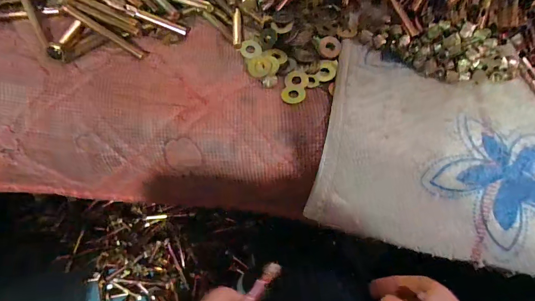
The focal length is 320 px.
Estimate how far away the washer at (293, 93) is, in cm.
32.2
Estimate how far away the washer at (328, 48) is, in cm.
35.4
